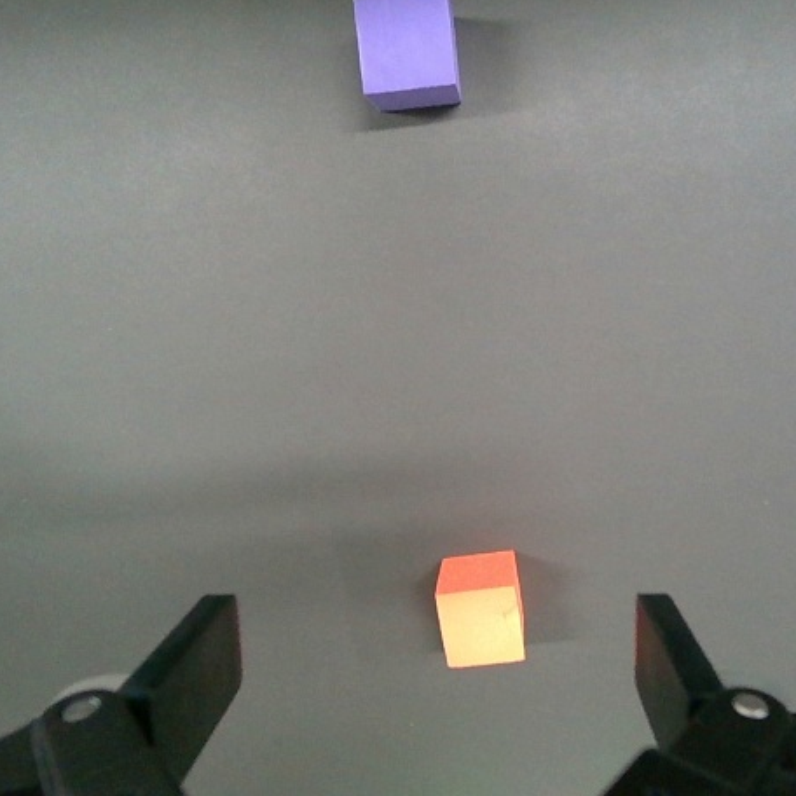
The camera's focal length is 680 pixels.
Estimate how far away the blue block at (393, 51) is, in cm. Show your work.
True size ≈ 6.1 cm
Edge pixels: (360, 55), (454, 44)
Size in the image = √((454 - 360)² + (55 - 44)²) = 95 px
Depth = focal length × true size / size in the image = 680 × 6.1 / 95 = 43.7 cm
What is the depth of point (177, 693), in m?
0.122
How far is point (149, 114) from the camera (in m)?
0.504
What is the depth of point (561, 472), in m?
0.540
